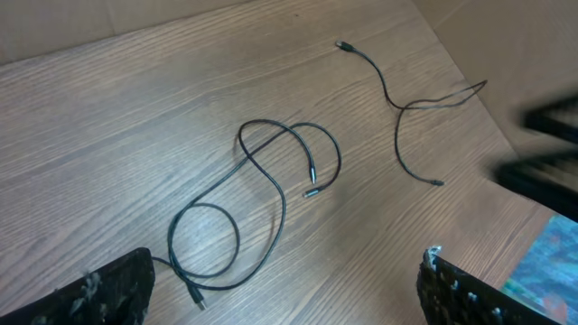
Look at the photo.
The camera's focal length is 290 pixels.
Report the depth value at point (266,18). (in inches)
~24.4 in
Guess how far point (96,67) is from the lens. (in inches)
~18.6 in
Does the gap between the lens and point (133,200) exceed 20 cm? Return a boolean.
True
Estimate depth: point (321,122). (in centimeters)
~59.4 cm
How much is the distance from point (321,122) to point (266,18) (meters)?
~0.253 m
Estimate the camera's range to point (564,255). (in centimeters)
~83.2 cm
